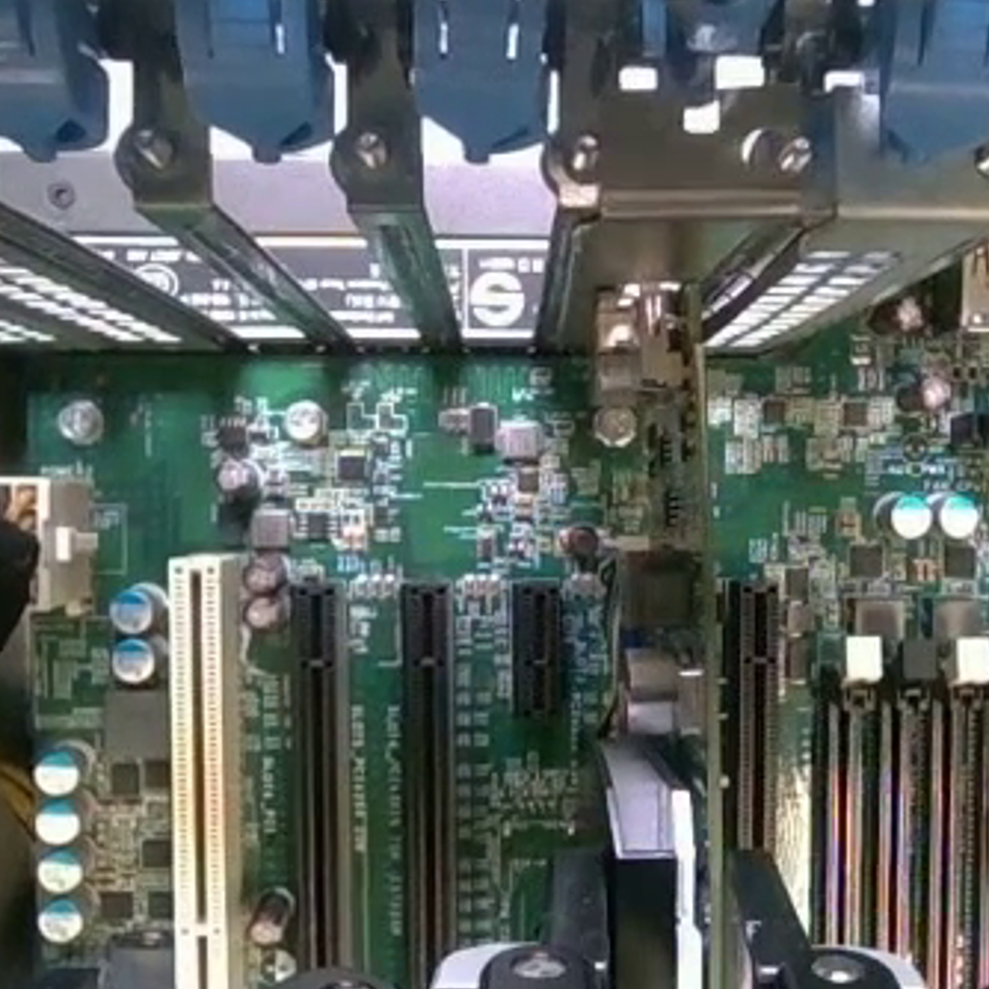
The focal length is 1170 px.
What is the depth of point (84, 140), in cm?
10.6
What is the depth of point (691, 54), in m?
0.110
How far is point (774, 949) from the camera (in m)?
0.117
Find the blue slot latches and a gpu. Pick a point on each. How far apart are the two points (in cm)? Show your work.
Blue slot latches: pixel (484, 63), depth ≈ 10.0 cm
Gpu: pixel (646, 863), depth ≈ 13.6 cm
Gap in the image plane ≈ 8.0 cm
Depth gap = 13.6 − 10.0 = 3.6 cm
Distance = √(gap in the image plane² + depth gap²) = √(8.0² + 3.6²) = 8.8 cm
